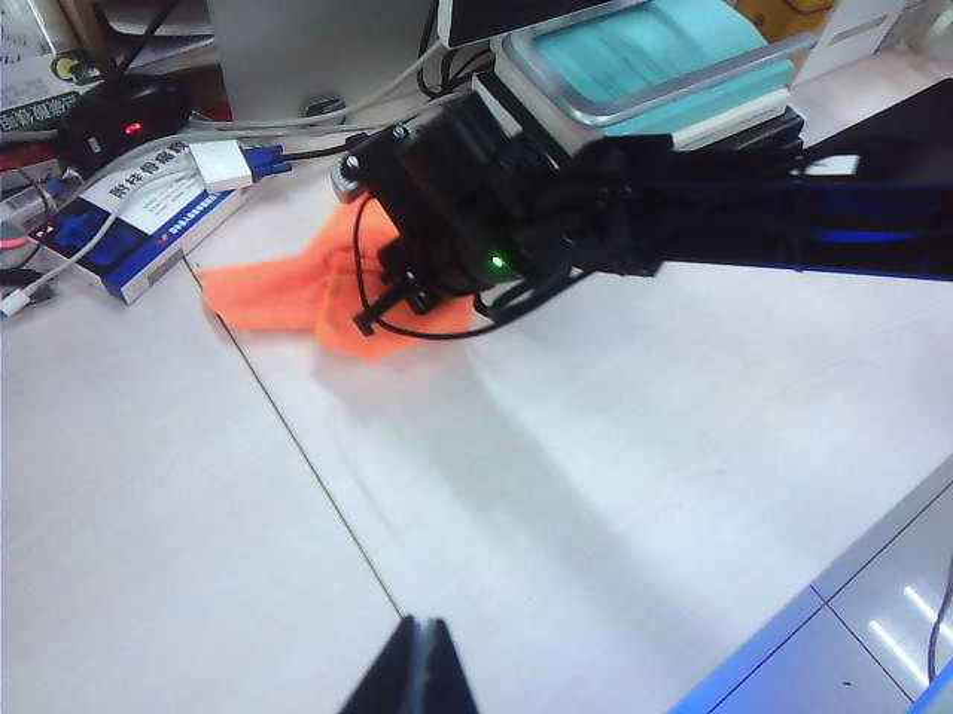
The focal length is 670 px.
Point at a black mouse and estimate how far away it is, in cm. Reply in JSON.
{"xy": [134, 110], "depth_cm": 57.3}
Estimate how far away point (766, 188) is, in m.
0.317
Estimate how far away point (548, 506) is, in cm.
50.3
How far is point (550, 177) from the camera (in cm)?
39.1
